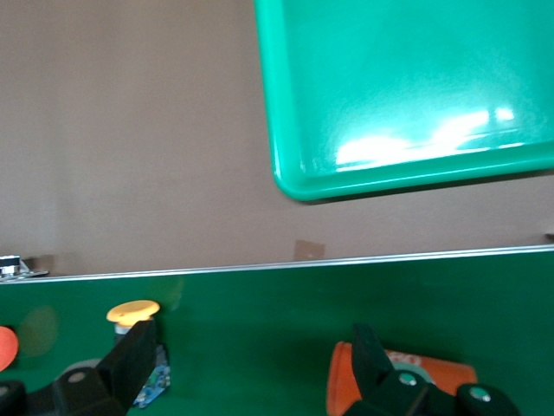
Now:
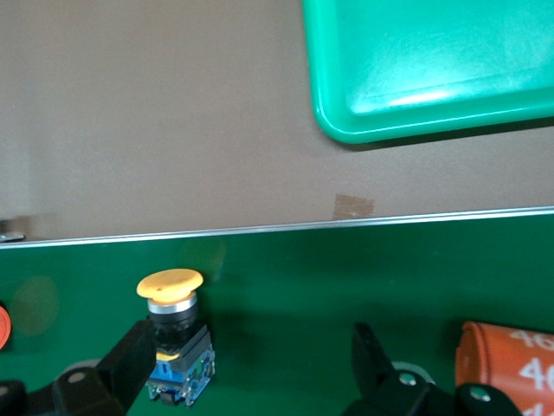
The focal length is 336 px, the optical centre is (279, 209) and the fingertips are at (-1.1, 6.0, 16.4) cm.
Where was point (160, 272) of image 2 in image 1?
[128, 302]
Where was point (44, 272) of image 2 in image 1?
[47, 303]
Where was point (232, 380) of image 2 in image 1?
[181, 390]
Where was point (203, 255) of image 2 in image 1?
[164, 289]
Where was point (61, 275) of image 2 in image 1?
[59, 304]
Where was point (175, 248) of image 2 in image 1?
[143, 284]
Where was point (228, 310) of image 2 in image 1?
[181, 334]
